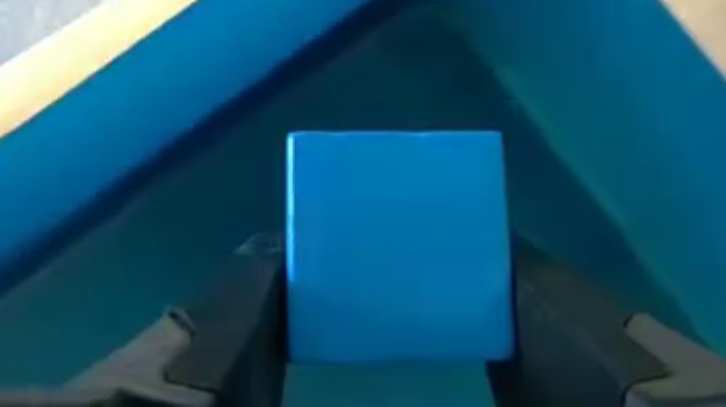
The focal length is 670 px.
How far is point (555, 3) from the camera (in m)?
0.144
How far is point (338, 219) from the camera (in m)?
0.086
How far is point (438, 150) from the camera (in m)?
0.088
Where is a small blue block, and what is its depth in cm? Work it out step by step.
Location: (395, 215)
Edge pixels: (399, 133), (399, 358)
Apparent span = 358 - 133 = 225 px
True span ~ 2.9 cm
Depth = focal length * true span / apparent span = 670 * 2.9 / 225 = 8.6 cm
